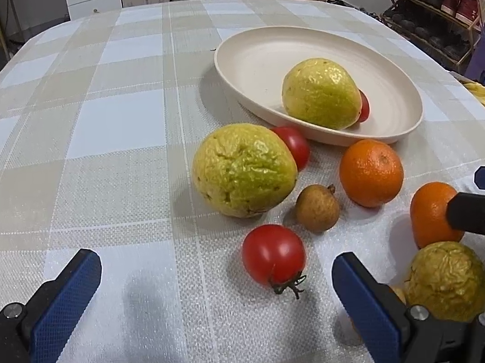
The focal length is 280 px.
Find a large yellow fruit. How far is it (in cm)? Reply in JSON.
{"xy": [244, 166], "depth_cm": 14.0}
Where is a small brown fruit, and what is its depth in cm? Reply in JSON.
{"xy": [316, 205], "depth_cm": 15.3}
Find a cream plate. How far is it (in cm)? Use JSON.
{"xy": [254, 61], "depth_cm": 30.1}
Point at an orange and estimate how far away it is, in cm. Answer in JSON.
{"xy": [369, 170], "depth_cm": 15.9}
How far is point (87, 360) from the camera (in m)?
0.11
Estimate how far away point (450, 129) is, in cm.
24.7
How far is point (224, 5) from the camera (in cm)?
49.9
